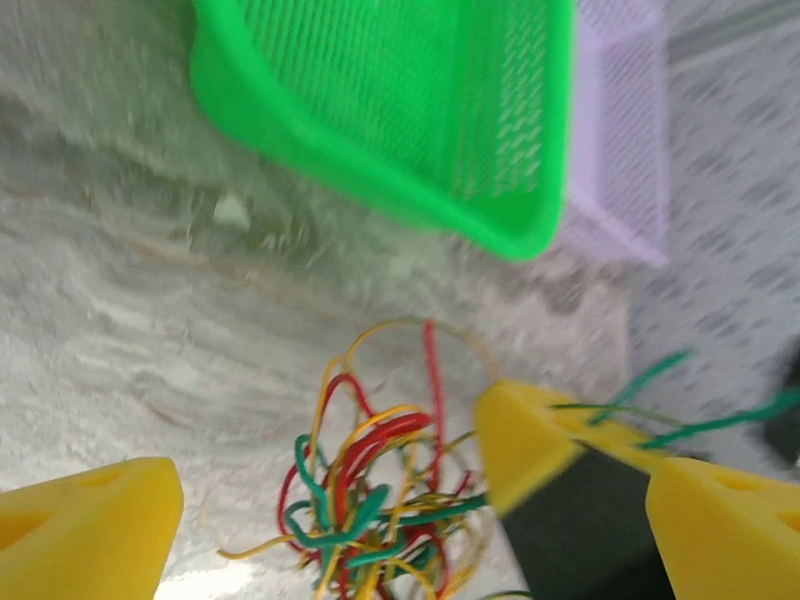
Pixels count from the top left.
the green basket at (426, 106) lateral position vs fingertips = Right by 11 millimetres.
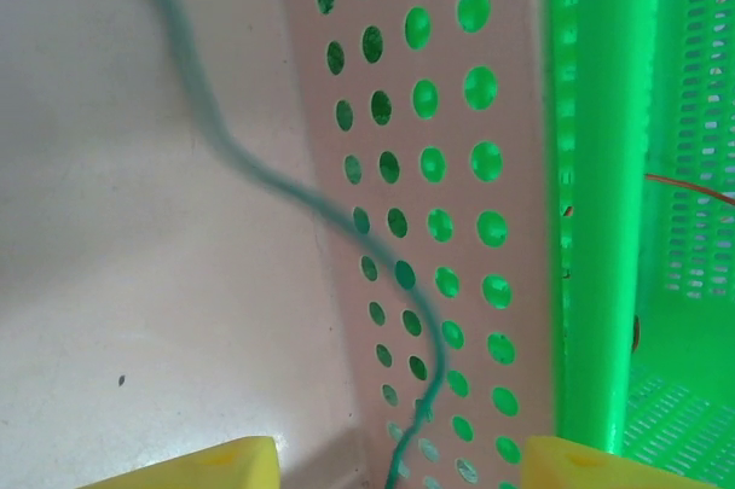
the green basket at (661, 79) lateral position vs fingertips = Right by 150 millimetres.
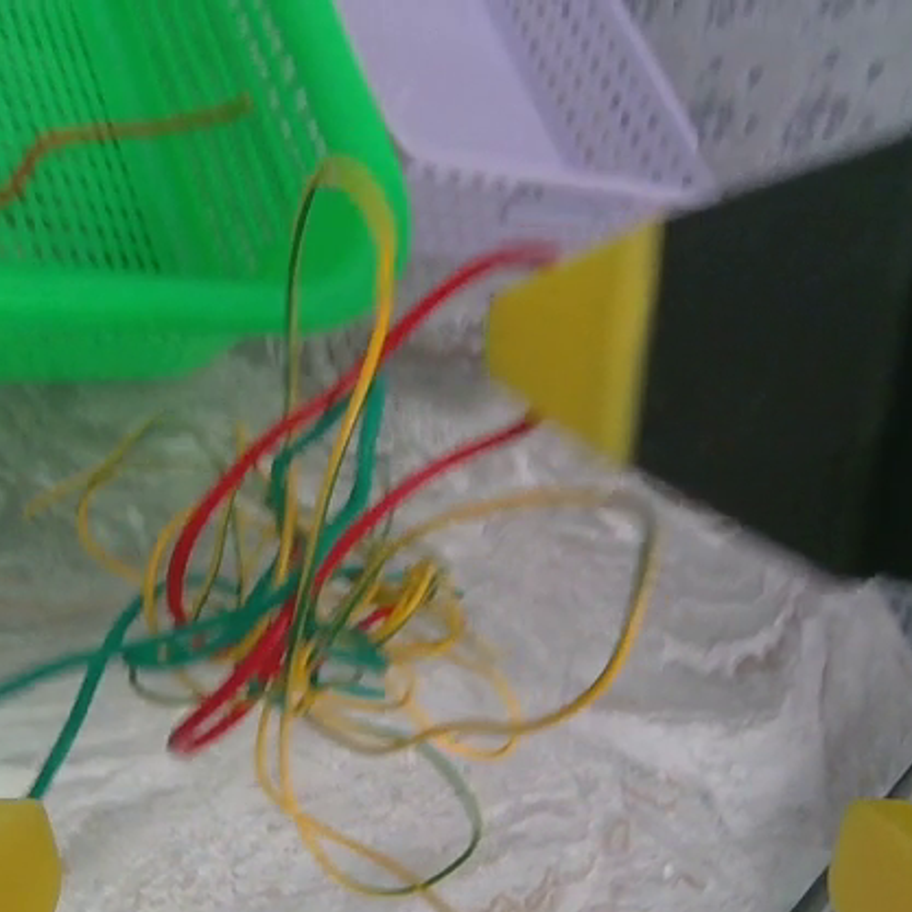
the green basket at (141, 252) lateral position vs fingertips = Left by 119 millimetres.
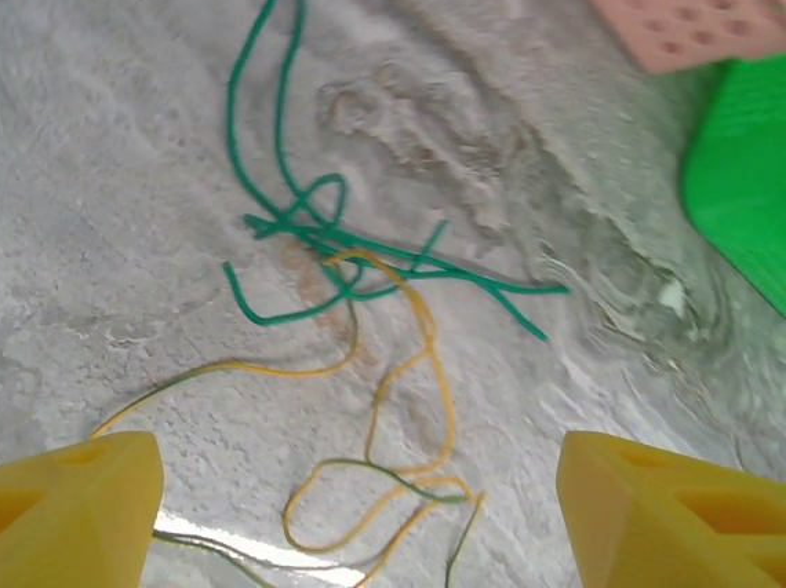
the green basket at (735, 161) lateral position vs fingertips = Right by 182 millimetres.
